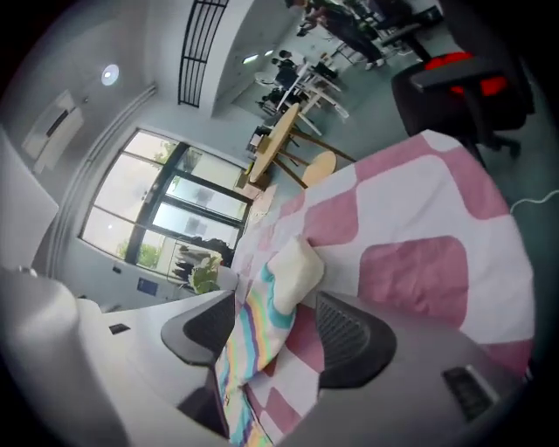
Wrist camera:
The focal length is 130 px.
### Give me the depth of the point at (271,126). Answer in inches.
It's about 77.2 in away.

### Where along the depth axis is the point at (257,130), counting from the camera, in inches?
I'd say 120.9 in.

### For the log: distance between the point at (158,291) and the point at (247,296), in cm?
I get 332.2 cm.

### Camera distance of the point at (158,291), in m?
Around 2.120 m.

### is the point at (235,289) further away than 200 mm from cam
yes

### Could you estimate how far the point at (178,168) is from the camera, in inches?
The depth is 117.7 in.

